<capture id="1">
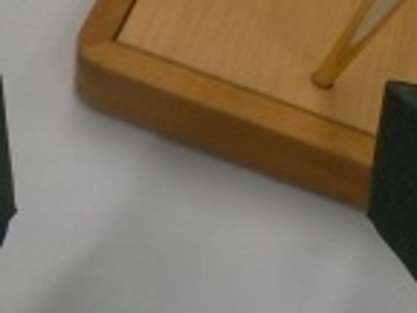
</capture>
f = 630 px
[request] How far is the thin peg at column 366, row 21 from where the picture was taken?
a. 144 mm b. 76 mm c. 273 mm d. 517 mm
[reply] a.
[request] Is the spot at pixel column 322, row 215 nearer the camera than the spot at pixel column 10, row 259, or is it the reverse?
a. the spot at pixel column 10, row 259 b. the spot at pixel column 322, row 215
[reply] a.
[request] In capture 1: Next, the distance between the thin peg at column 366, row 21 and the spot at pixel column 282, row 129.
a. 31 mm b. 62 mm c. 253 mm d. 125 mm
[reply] a.
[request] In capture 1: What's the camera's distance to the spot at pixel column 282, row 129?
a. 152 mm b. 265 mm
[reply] a.
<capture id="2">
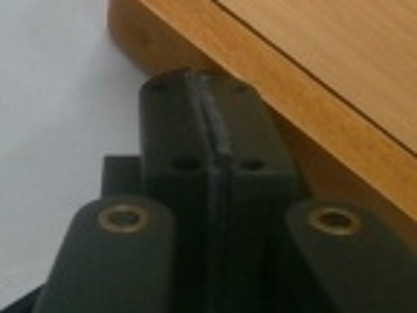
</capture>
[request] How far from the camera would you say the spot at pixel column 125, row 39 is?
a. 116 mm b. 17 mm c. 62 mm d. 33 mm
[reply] a.
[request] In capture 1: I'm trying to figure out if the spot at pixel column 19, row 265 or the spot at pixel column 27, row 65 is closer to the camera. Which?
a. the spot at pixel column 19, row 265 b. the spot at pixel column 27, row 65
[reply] a.
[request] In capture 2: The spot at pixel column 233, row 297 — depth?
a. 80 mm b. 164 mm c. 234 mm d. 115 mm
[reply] a.
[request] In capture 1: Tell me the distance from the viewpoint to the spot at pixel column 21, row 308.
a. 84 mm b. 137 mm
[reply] b.
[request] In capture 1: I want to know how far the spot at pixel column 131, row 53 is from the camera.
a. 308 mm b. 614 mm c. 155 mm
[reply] c.
